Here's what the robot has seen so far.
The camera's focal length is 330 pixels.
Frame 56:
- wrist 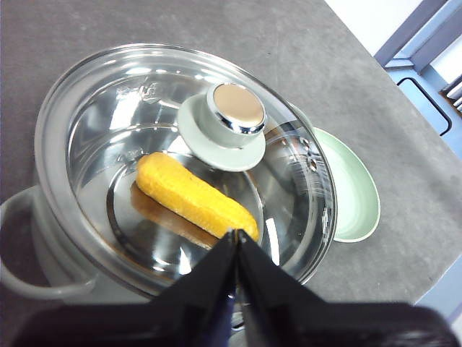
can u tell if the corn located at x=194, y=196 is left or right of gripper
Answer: left
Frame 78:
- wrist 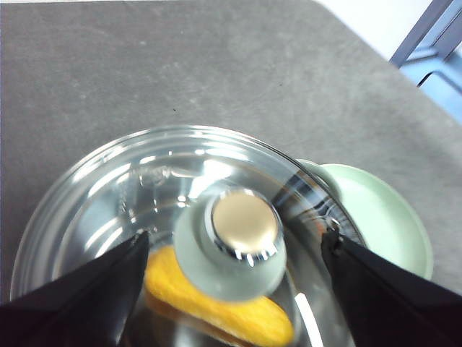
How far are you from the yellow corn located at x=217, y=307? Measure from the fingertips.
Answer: 15.3 centimetres
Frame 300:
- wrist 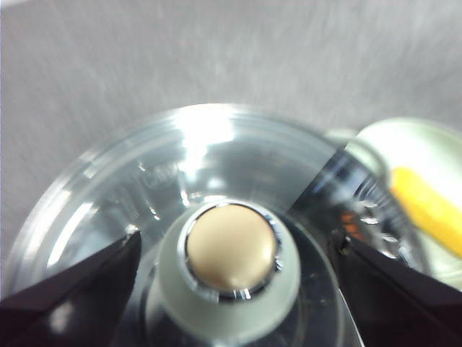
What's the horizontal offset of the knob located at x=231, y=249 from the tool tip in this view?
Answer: left: 0.2 centimetres
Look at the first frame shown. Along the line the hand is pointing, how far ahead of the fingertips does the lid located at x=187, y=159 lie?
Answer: 20.5 centimetres
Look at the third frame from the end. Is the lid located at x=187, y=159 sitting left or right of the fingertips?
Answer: left
